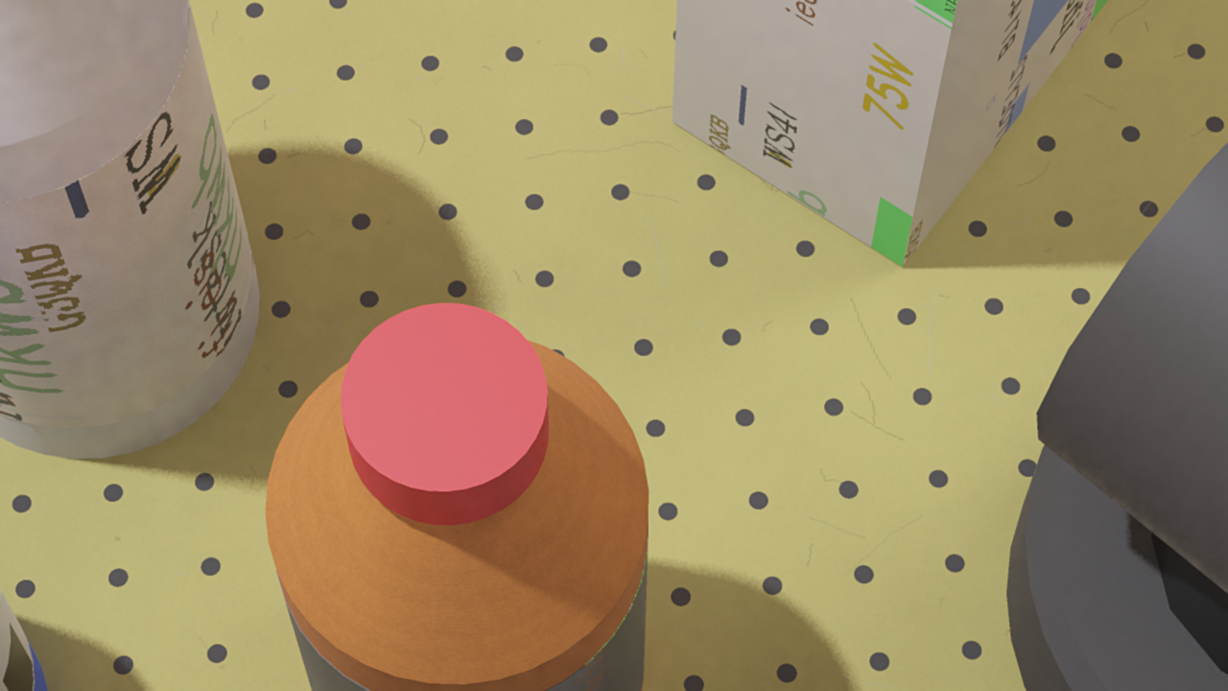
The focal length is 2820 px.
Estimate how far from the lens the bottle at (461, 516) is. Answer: 412 millimeters
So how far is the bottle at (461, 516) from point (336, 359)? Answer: 150 millimeters
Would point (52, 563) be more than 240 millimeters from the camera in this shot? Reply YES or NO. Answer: YES
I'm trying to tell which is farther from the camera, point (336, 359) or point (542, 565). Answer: Point (336, 359)
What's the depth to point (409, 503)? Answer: 409 millimeters
